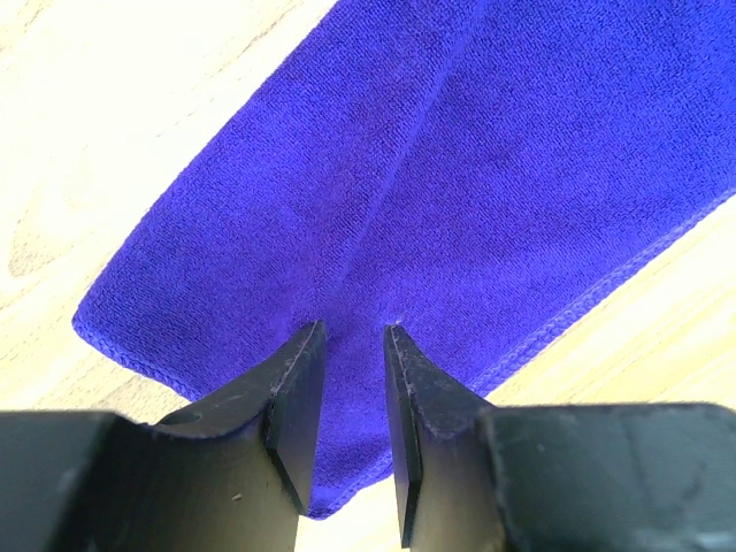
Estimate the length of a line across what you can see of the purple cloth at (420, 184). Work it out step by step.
Real span: about 14.5 cm
Edges: (303, 40), (549, 342)
Apparent span = sqrt((549 - 303)^2 + (342 - 40)^2) = 390 px
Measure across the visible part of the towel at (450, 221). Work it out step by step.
Real span: about 14.4 cm
Edges: (304, 41), (548, 341)
Apparent span = sqrt((548 - 304)^2 + (341 - 41)^2) = 387 px
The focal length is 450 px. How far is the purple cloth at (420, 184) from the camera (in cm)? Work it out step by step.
Distance from the camera = focal length * real span / apparent span = 450 * 14.5 / 390 = 16.7 cm
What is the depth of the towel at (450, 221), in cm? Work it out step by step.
Distance from the camera = focal length * real span / apparent span = 450 * 14.4 / 387 = 16.7 cm
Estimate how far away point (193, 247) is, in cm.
16.1
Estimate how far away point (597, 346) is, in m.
0.189
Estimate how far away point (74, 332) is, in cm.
17.7
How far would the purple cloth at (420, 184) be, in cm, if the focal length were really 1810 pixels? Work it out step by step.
Distance from the camera = focal length * real span / apparent span = 1810 * 14.5 / 390 = 67.3 cm
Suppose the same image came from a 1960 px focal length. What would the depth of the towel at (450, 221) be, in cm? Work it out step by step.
Distance from the camera = focal length * real span / apparent span = 1960 * 14.4 / 387 = 72.9 cm
